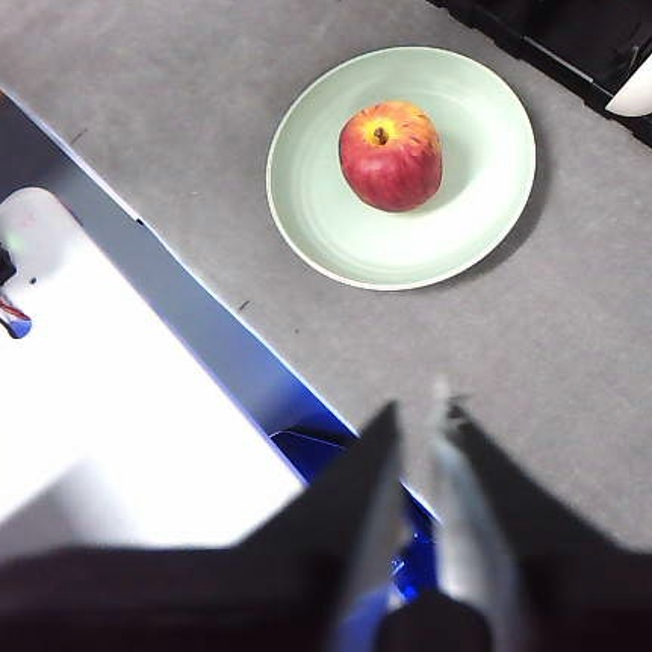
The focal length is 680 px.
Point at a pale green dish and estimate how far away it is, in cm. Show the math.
Location: (366, 247)
Endpoints: (268, 168), (533, 168)
Apparent size = 533 - 268 = 265 px
True size ≈ 19.6 cm
Distance from the camera = focal length * true size / apparent size = 680 * 19.6 / 265 = 50.3 cm
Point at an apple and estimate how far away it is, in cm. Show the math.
Location: (389, 145)
Endpoints: (390, 102), (390, 211)
Apparent size = 211 - 102 = 109 px
True size ≈ 7.4 cm
Distance from the camera = focal length * true size / apparent size = 680 * 7.4 / 109 = 46.2 cm
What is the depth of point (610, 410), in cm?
44.5
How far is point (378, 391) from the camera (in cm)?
47.0
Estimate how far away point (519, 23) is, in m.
0.516
